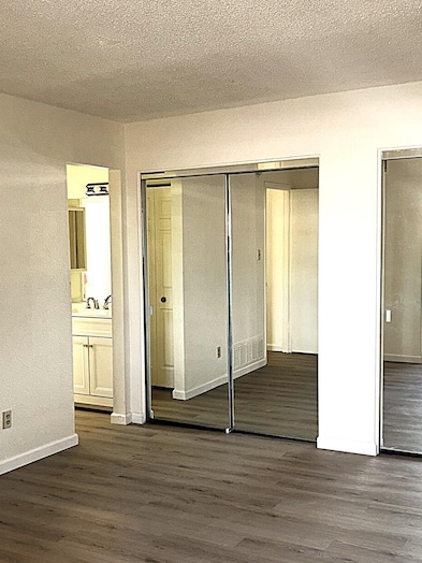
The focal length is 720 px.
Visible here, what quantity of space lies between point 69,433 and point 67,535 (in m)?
1.74

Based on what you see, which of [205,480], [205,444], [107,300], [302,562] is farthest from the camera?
[107,300]

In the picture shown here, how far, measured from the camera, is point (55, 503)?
14.0 feet

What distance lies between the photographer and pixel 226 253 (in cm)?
574

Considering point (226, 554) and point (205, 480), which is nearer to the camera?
point (226, 554)

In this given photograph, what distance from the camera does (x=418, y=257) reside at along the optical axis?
5.07m

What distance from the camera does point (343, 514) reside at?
4046mm

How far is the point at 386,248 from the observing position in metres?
5.12

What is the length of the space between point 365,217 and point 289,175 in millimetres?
734

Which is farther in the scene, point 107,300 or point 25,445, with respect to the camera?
point 107,300

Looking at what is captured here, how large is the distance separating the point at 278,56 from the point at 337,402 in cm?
251

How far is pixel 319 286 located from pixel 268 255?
0.55 m

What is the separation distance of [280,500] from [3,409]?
1973mm

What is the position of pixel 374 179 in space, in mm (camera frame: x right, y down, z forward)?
(1130, -702, 5059)

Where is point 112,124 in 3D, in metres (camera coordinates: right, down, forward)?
(-0.81, -1.29, 5.92)

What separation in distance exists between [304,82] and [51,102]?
71.0 inches

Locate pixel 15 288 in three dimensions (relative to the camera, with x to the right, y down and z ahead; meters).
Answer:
(-1.36, 0.05, 4.93)

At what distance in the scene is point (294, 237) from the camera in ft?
18.2

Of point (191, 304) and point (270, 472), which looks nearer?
point (270, 472)

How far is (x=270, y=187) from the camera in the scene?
221 inches

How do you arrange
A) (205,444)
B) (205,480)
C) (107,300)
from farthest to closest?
1. (107,300)
2. (205,444)
3. (205,480)

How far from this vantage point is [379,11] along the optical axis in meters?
3.35

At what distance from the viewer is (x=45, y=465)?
5024 mm
